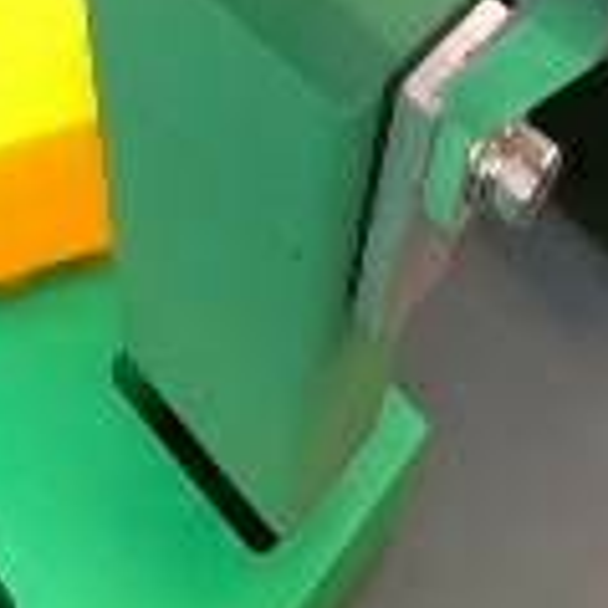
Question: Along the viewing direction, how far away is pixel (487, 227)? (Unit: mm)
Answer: ~332 mm

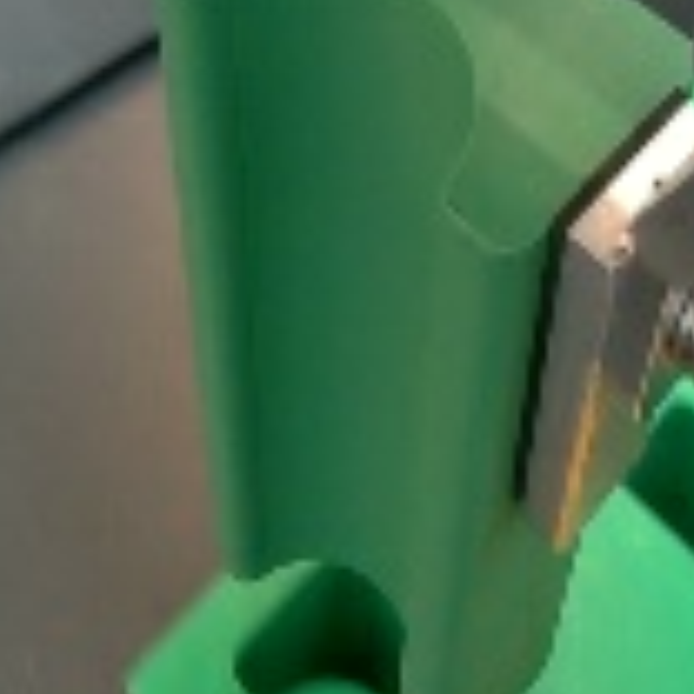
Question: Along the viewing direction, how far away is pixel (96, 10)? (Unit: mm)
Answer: ~387 mm

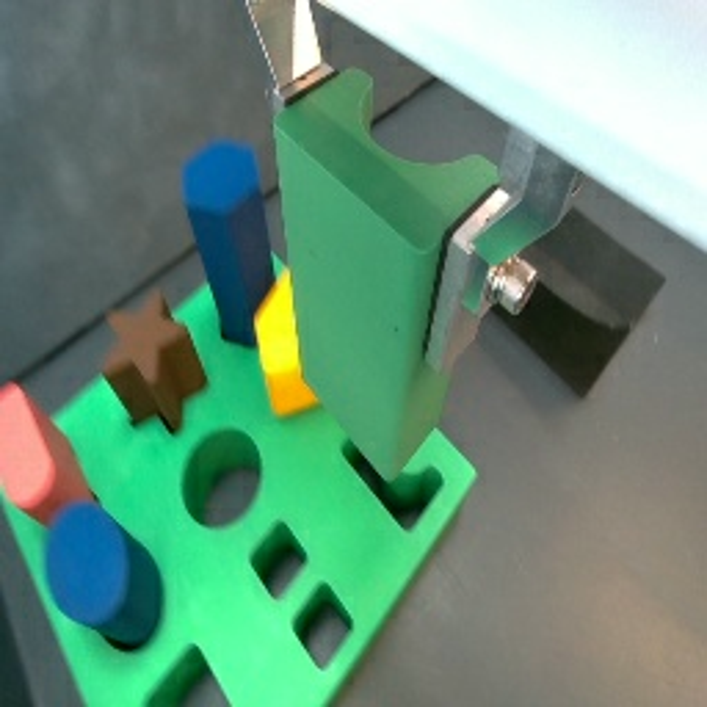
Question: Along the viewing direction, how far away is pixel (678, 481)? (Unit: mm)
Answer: ~329 mm

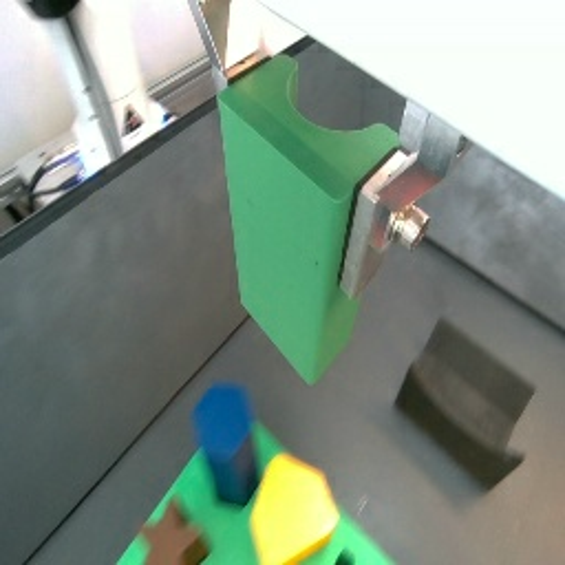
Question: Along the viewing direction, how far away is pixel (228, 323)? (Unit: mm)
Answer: ~483 mm

